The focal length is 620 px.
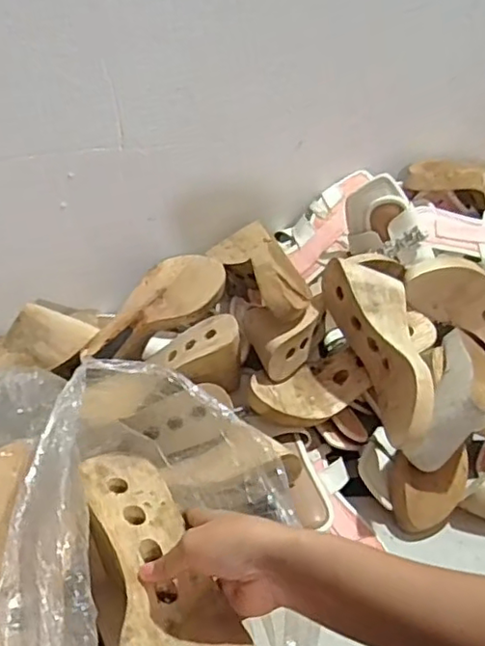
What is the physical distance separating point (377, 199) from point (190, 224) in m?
0.232

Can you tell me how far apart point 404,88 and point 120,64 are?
34.9 centimetres

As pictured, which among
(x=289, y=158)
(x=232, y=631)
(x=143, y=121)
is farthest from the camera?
(x=289, y=158)

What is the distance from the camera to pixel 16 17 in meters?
0.636

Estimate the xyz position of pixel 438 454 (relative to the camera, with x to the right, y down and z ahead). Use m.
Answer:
(0.206, 0.139, 0.630)

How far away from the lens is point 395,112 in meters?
0.824

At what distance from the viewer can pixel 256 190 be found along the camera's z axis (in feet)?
2.672

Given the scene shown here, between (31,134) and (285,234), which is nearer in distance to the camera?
(31,134)

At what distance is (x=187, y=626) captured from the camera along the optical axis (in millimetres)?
383

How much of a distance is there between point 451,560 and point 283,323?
1.046 feet

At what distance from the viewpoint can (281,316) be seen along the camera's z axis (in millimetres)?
664

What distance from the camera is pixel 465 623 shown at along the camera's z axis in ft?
1.002

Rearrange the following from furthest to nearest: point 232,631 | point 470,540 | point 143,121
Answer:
point 143,121 → point 470,540 → point 232,631

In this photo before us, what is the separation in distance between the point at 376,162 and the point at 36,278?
0.464 metres

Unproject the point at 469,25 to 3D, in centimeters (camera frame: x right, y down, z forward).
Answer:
(27.5, -35.3, 78.6)

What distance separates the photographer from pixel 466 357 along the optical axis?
0.706 m

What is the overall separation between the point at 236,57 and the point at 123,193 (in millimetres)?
194

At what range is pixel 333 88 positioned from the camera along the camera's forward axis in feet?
2.544

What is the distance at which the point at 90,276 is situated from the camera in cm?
81.2

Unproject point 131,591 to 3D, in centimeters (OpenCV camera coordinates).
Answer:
(-7.3, 17.7, 39.5)

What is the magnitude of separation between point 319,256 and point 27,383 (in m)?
0.397

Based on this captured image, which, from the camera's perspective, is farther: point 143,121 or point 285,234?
point 285,234
